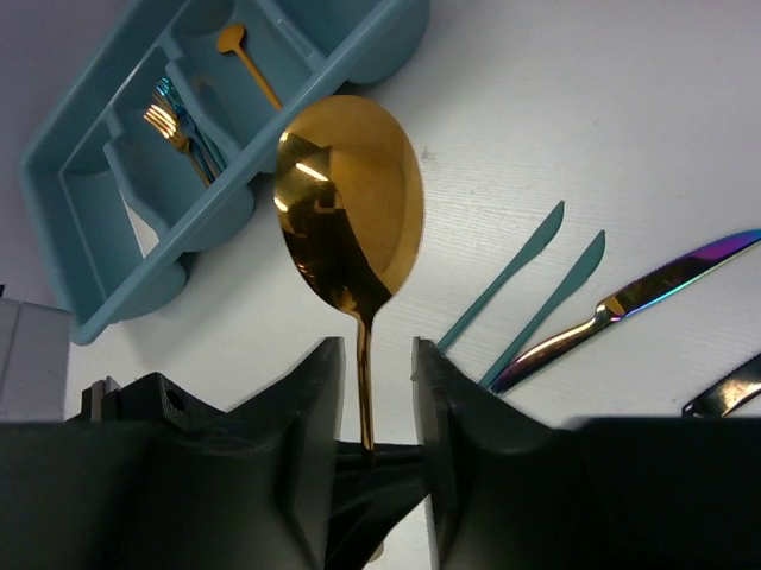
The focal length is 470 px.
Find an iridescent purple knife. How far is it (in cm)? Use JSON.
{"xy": [678, 273], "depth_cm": 32.1}
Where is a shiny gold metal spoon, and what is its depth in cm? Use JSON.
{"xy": [350, 184], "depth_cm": 12.2}
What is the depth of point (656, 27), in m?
0.349
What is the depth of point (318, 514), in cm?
9.1
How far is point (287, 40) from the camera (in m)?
0.432
